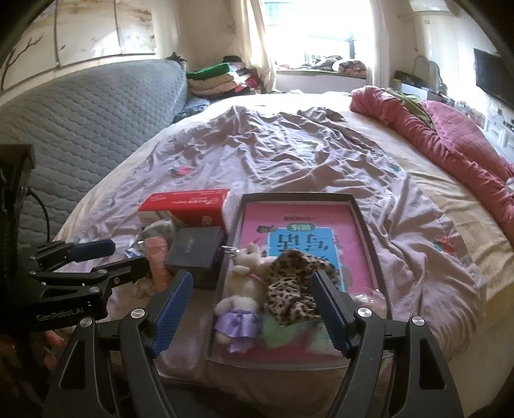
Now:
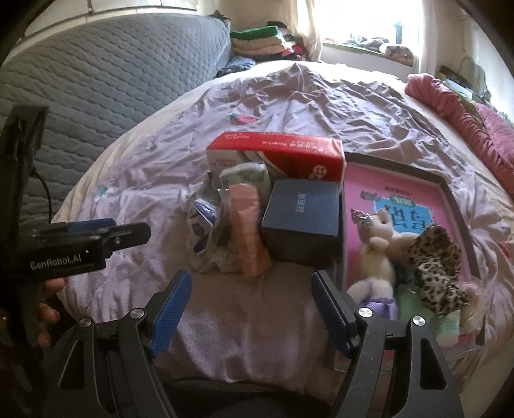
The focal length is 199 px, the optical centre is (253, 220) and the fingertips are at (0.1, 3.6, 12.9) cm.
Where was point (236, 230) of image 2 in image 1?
[152, 267]
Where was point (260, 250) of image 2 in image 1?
[168, 279]
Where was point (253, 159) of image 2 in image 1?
[165, 216]
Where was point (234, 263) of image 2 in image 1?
[156, 289]
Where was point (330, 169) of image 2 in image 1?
[214, 217]
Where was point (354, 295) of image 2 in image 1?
[219, 309]
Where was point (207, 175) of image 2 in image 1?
[141, 229]
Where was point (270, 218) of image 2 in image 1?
[170, 258]
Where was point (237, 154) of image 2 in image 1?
[155, 213]
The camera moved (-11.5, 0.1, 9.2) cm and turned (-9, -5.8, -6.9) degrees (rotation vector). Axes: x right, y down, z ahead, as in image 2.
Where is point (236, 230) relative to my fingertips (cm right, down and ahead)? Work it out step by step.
Match in image 1: (152, 267)
Lens distortion: too large to triangulate
Estimated depth: about 19.9 cm
Right of the camera = (x - centre x) * depth / focal length = (236 - 253) * 19.9 / 199 = -1.7 cm
Down from the camera = (y - centre y) * depth / focal length = (230 - 220) * 19.9 / 199 = 1.0 cm
From the fingertips = (right, down, depth) - fingertips = (-1.7, 1.0, 19.9) - (0.1, 3.6, 12.9) = (-1.8, -2.6, 7.0) cm
If I closed now, would that point be between the fingertips? no
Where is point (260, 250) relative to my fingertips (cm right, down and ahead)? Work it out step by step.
Match in image 1: (168, 279)
Lens distortion: too large to triangulate
Estimated depth: about 20.4 cm
Right of the camera = (x - centre x) * depth / focal length = (260 - 253) * 20.4 / 199 = 0.7 cm
Down from the camera = (y - centre y) * depth / focal length = (250 - 220) * 20.4 / 199 = 3.1 cm
From the fingertips = (right, down, depth) - fingertips = (0.7, 3.1, 20.4) - (0.1, 3.6, 12.9) = (0.6, -0.5, 7.5) cm
If I closed now, would that point be between the fingertips? no
